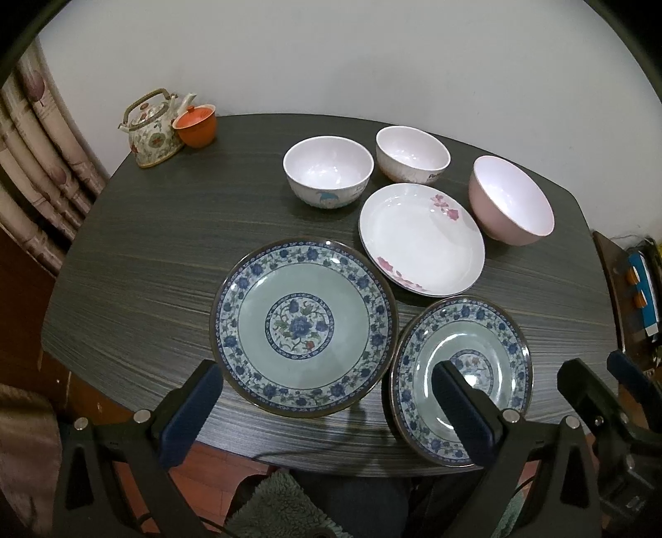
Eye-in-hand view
Query: Can you measure point (133, 272) to point (188, 469)?
Options: 1949 mm | 897 mm
Result: 897 mm
Query: Quick one: depth of point (253, 356)?
Options: 1230 mm | 561 mm | 256 mm | 2696 mm
Result: 256 mm
Query: If I'm looking through this camera, how far away is point (192, 203)?
Options: 225 mm | 337 mm
Result: 337 mm
Query: how far away is point (219, 312) from the camera in this shot
Options: 265 mm | 155 mm
Result: 265 mm
Query: Order point (188, 469) and point (487, 198) by distance to the camera: which is closest?
Options: point (188, 469) | point (487, 198)
Result: point (487, 198)
